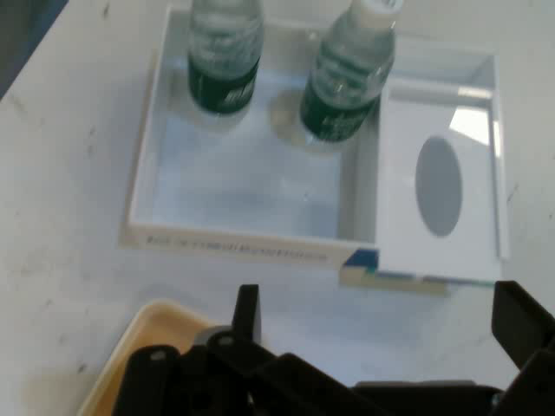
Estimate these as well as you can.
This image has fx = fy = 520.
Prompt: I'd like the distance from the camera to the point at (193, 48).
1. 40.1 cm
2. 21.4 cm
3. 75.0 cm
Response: 1.

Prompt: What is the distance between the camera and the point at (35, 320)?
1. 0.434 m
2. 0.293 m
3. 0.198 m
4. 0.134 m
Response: 1.

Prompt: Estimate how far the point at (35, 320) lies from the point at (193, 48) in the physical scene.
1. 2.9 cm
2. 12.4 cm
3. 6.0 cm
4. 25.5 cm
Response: 4.

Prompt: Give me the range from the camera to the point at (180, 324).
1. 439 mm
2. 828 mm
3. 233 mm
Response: 1.

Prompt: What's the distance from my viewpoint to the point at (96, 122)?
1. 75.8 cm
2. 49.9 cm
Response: 2.

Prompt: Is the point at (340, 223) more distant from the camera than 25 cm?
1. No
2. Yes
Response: 2.

